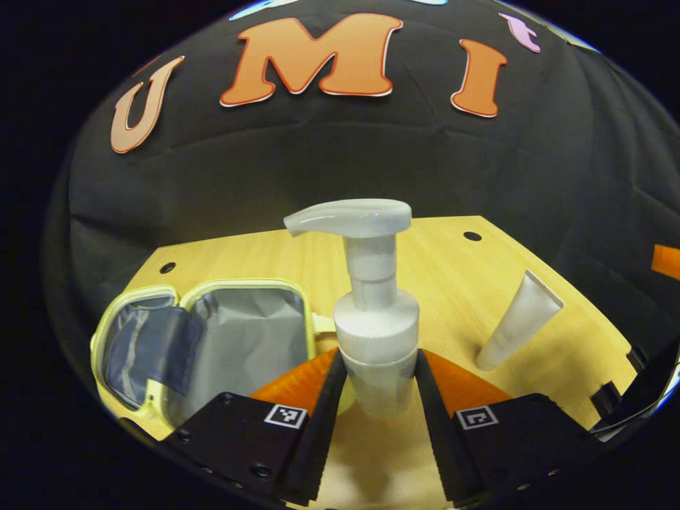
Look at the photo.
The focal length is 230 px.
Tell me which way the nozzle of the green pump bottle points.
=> The pump bottle is white, not green, and its nozzle points to the left.
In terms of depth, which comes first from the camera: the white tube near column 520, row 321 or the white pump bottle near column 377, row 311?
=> the white pump bottle
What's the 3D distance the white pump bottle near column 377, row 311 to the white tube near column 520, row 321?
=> around 0.186 m
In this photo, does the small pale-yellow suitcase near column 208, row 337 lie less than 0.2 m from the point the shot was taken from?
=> no
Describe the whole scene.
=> A wide-angle view shows a light wooden surface with a white pump bottle, a white tube and an open pale-yellow case with a grey lining. Behind it hangs dark fabric decorated with large letters, including an orange M and I. Black and orange gripper fingers reach in from the bottom, on either side of the bottle.
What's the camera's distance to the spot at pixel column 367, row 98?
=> around 0.402 m
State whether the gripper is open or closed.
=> Partly open, around an object
